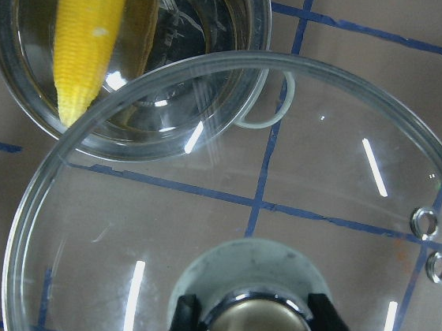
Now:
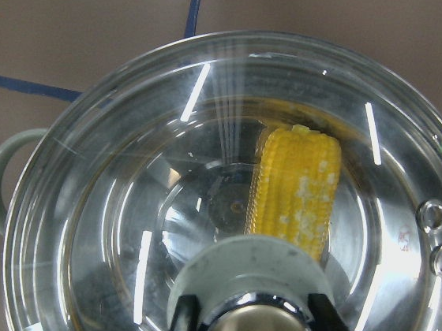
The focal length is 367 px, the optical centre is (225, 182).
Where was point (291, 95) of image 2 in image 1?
out of view
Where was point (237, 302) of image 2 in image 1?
moved
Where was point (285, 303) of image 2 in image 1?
moved
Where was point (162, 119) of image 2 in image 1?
out of view
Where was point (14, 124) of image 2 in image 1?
out of view
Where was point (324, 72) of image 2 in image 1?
out of view
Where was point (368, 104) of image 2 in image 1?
out of view
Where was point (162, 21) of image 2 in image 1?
out of view
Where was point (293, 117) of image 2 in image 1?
out of view
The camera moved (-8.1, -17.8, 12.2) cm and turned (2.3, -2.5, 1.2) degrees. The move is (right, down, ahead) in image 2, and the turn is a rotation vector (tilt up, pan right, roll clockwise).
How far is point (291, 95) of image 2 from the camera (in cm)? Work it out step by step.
Match in image 1: out of view, so can't triangulate
Depth by eye ≈ 20.0 cm
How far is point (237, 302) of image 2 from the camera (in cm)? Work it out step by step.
Match in image 1: it moved, so can't triangulate
Depth by eye ≈ 13.3 cm
